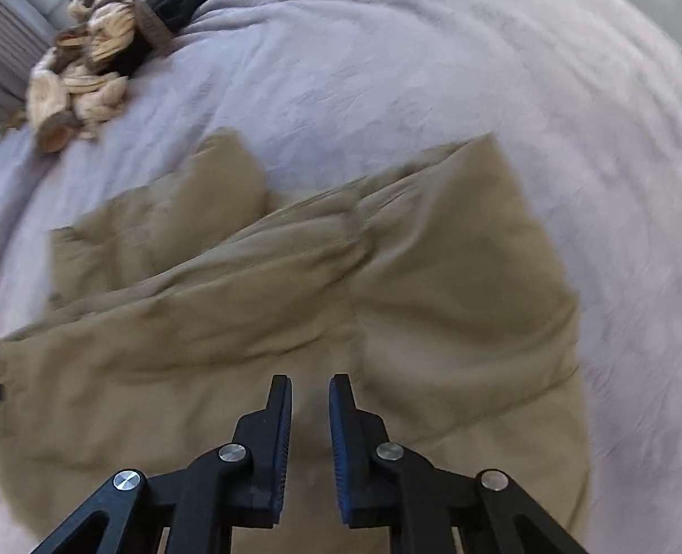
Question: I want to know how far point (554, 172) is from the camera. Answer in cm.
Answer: Roughly 21.6 centimeters.

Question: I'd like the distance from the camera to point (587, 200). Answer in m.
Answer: Close to 0.200 meters.

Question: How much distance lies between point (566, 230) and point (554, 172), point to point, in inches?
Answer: Close to 2.0 inches.

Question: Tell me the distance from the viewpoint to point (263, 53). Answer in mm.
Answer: Roughly 381 millimeters from the viewpoint.

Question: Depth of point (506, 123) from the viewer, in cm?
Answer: The depth is 24.2 centimeters.

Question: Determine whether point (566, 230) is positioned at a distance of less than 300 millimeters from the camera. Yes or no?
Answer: Yes.

